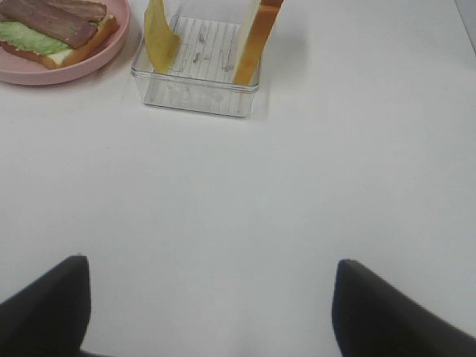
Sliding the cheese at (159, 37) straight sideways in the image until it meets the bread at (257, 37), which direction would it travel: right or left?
Right.
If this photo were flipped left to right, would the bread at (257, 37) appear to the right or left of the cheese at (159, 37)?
Left.
